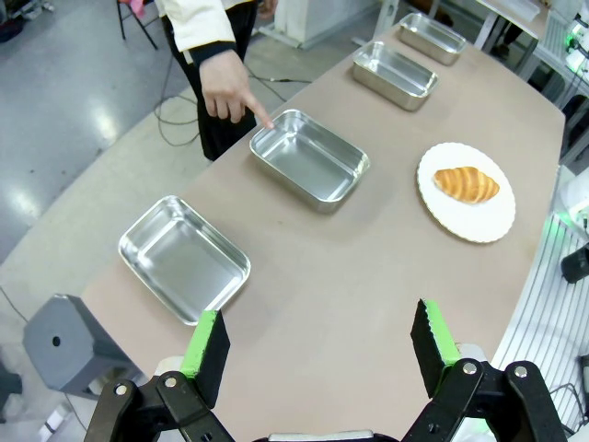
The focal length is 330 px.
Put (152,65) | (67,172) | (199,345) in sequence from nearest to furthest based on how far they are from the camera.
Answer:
(199,345)
(67,172)
(152,65)

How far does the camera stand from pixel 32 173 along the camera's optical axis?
1.584 metres

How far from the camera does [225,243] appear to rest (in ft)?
1.565

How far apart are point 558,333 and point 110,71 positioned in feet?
9.088

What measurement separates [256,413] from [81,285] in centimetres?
135.5

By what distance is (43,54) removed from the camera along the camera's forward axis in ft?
6.869

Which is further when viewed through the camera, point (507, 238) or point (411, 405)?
point (507, 238)

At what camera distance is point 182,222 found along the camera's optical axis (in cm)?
52.2

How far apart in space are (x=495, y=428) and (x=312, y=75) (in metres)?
2.174

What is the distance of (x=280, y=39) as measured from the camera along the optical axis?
2.153m

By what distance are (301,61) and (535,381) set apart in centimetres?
229.1

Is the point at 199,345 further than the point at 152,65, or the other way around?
the point at 152,65

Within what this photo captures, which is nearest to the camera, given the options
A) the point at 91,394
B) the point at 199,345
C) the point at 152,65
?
the point at 199,345

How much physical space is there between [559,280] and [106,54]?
9.690 ft

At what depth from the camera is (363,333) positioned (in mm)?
476

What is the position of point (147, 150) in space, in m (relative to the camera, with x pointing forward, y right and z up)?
(1.693, -0.809, 0.416)

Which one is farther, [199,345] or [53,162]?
[53,162]

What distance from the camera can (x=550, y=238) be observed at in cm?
74.2

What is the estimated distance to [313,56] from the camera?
2084 mm

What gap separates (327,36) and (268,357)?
7.910ft

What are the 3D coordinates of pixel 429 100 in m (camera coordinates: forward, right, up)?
(0.708, 0.319, 0.295)

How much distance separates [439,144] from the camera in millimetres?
628

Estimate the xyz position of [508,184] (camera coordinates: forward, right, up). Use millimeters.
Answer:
(603, 453, 87)
